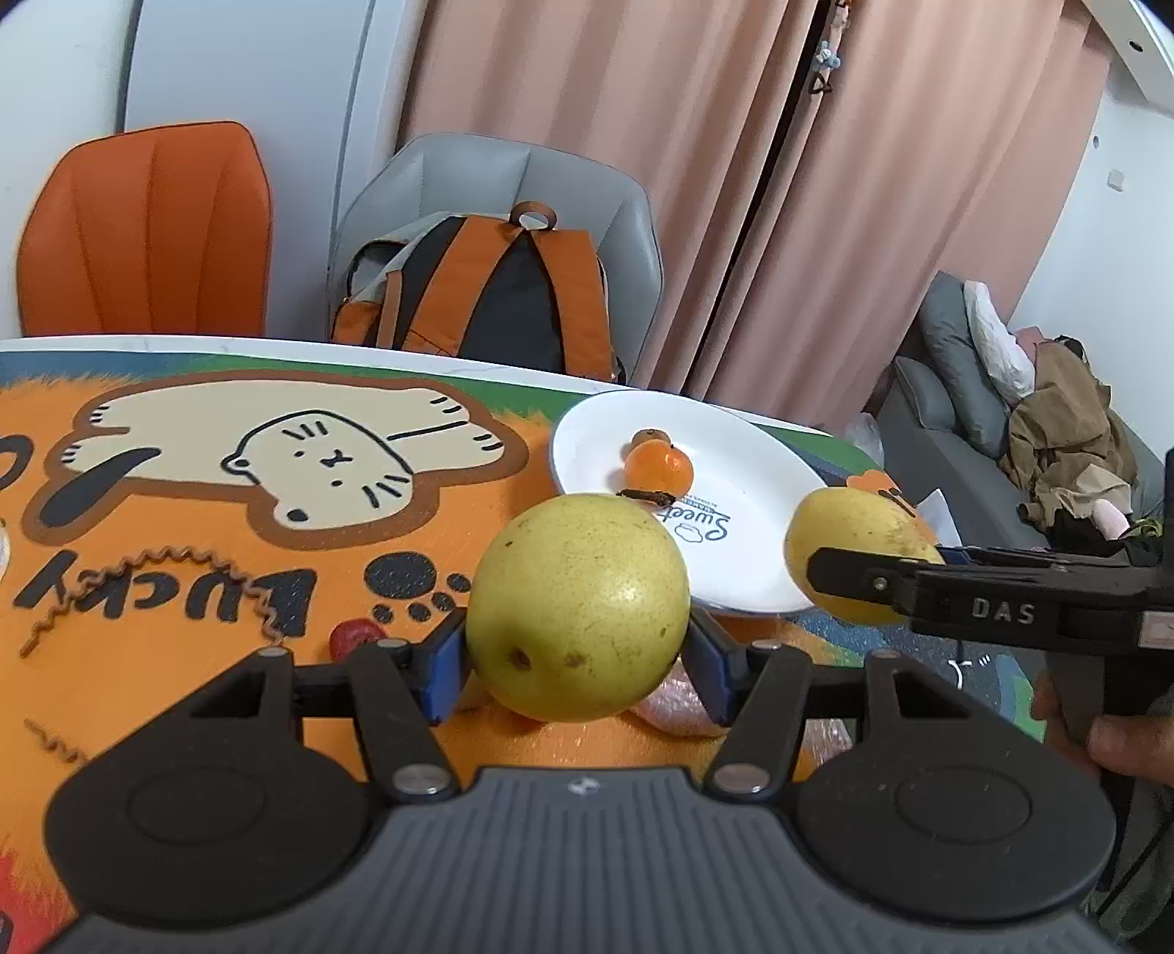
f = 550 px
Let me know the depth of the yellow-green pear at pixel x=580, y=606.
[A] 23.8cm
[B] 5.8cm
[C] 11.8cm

[C]

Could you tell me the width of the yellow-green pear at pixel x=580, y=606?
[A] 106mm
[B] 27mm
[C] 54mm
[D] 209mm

[C]

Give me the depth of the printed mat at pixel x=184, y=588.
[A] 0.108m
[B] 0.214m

[B]

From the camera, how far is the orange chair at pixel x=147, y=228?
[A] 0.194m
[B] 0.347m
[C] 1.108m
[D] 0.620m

[D]

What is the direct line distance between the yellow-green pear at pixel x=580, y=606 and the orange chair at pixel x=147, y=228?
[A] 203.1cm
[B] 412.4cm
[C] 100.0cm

[C]

